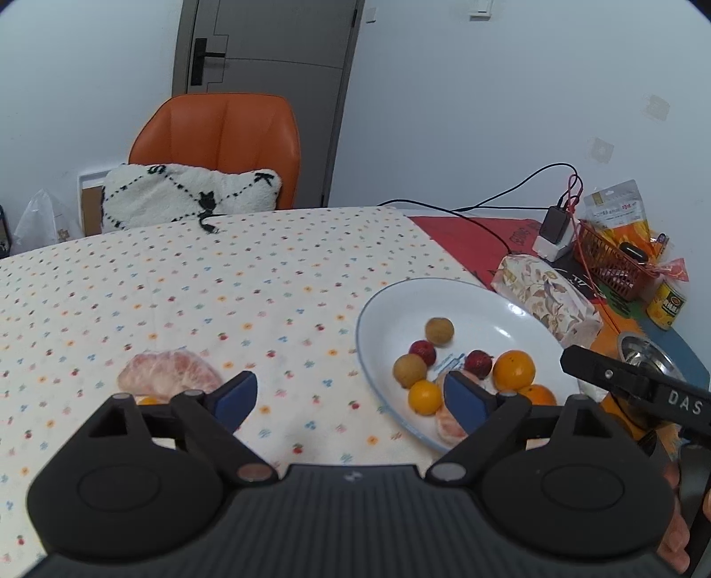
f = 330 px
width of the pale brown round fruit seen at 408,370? About 2.5cm
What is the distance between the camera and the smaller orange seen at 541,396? About 21.7cm
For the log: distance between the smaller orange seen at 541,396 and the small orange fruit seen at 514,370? About 3.5cm
